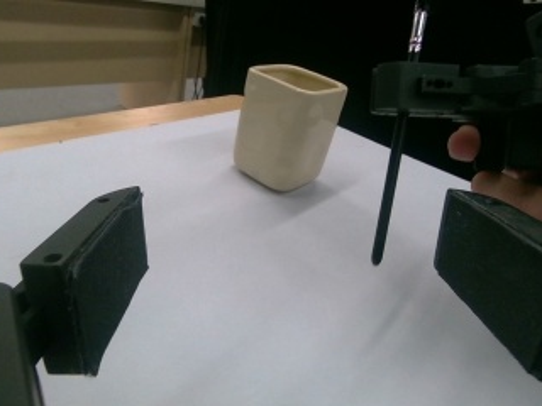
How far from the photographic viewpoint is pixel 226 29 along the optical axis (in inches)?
54.52

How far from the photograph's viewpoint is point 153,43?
1614 mm

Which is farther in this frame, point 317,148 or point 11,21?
point 11,21

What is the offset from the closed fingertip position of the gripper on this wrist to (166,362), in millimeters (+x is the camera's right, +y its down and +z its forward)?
(-62, 85, 86)

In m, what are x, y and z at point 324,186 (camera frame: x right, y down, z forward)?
(0.058, -0.018, 0.411)

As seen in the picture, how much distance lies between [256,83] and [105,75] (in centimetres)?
145.1

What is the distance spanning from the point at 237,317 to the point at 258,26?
1.248 metres

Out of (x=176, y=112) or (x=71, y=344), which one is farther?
(x=176, y=112)

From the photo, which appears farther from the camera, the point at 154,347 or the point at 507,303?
the point at 154,347

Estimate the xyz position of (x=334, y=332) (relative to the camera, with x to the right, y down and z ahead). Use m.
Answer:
(0.041, 0.085, 0.243)

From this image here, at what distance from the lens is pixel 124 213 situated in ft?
0.245

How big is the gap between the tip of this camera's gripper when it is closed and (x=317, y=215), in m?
0.251

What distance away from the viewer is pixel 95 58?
1467 mm

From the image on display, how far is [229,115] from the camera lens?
0.534 m

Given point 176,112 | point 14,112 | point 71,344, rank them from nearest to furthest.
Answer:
point 71,344 → point 176,112 → point 14,112

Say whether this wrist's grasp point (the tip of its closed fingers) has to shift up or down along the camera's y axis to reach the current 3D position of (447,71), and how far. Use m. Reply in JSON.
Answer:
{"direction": "up", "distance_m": 0.067}

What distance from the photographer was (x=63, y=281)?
5.4cm

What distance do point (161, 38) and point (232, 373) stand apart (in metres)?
1.720

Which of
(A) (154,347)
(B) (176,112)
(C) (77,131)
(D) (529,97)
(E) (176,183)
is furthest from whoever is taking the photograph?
(B) (176,112)

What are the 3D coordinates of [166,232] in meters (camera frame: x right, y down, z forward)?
(-0.083, 0.024, 0.289)

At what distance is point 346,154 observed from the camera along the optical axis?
0.501m

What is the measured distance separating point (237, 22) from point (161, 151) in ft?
3.678

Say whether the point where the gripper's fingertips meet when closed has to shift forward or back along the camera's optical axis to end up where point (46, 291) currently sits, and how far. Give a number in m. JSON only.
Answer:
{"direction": "back", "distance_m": 0.057}

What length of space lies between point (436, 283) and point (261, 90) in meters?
0.226

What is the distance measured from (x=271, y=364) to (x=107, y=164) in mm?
249

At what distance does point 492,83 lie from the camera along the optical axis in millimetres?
177

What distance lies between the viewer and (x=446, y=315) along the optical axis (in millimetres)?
280
